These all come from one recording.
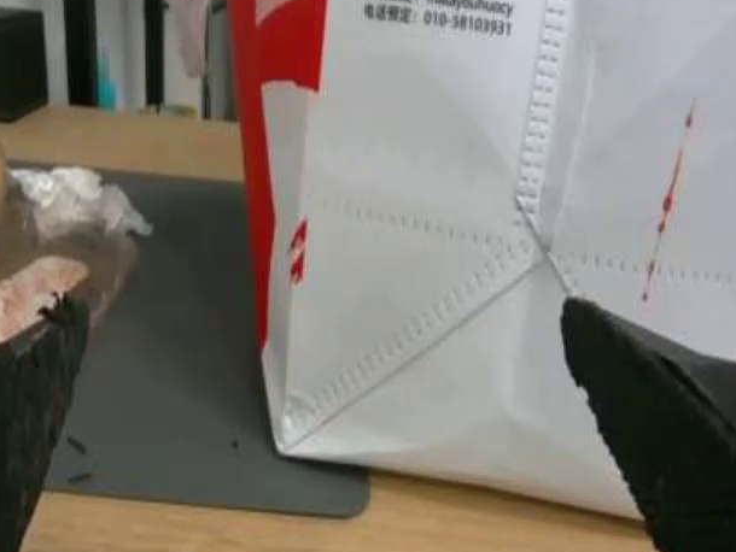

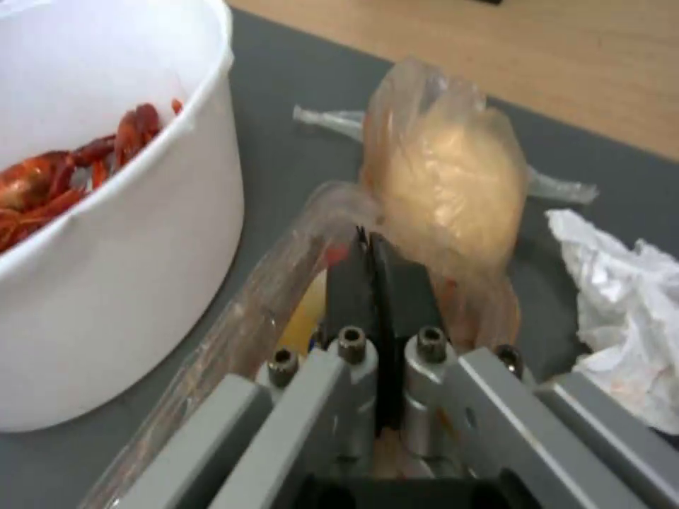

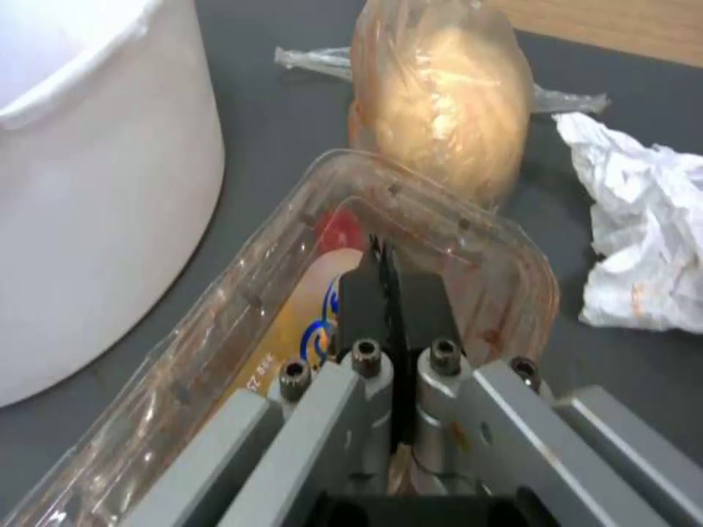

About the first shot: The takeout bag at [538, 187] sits 0.247 m from the camera.
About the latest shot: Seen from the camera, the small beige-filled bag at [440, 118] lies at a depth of 0.159 m.
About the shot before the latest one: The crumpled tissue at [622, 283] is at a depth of 0.153 m.
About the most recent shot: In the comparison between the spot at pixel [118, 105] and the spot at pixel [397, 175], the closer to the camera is the spot at pixel [118, 105].
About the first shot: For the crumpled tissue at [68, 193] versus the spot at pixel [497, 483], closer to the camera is the spot at pixel [497, 483].
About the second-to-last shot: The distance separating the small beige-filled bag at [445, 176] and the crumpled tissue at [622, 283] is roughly 0.085 m.
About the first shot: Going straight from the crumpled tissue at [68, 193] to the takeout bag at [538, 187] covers 0.377 m.
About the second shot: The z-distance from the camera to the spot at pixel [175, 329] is 0.186 m.
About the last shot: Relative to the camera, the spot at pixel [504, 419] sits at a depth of 0.071 m.
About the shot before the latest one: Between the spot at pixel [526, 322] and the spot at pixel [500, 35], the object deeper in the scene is the spot at pixel [500, 35].
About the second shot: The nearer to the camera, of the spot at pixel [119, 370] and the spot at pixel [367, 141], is the spot at pixel [119, 370].
